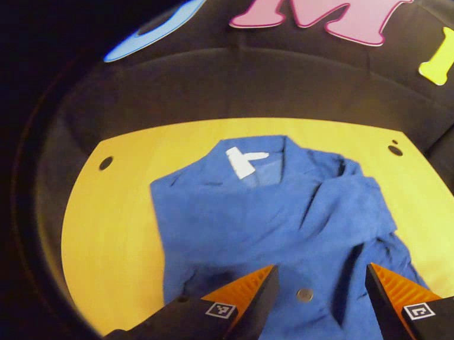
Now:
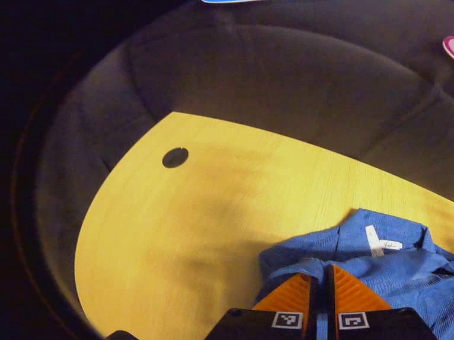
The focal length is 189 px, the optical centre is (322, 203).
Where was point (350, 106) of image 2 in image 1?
[197, 86]
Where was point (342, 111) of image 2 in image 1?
[195, 91]
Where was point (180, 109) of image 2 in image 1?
[105, 137]
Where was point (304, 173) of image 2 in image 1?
[186, 141]
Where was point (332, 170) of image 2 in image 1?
[206, 132]
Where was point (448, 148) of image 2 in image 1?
[283, 79]
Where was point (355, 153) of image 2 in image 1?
[220, 115]
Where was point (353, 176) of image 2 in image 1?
[222, 130]
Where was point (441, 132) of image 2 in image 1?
[267, 71]
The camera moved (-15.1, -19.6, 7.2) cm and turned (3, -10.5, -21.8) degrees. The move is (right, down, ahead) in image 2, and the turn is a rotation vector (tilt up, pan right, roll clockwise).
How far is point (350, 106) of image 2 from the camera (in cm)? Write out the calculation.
Match in image 1: (197, 86)
Lens distortion: too large to triangulate
Estimated depth ≈ 27.9 cm
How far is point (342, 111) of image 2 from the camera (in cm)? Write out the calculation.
Match in image 1: (195, 91)
Lens distortion: too large to triangulate
Estimated depth ≈ 29.1 cm
